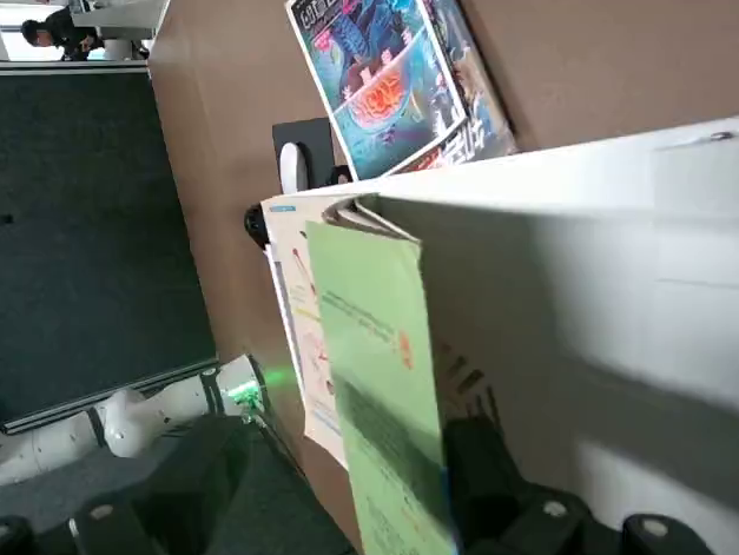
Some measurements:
Give me the direct distance from the point at (637,348) to the point at (159,376). Give it in inches. Answer in JSON. -> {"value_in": 77.2}
Tell me if the point at (314,431) is farther away than the point at (205,273). Answer in JSON. -> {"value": false}
Which object has the greater depth, the point at (637,348) or the point at (159,376)? Answer in JSON. -> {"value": "point at (159,376)"}
Which is at a greater distance from the camera, the point at (114,88) or the point at (620,164)? Answer in JSON. -> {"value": "point at (114,88)"}
Looking at this photo, what's the depth of the point at (615,312), in inches? Answer in JSON. -> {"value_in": 6.1}
Estimate the true distance between the point at (114,88) and the point at (615,312). Give it in inches. Answer in JSON. -> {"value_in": 75.6}
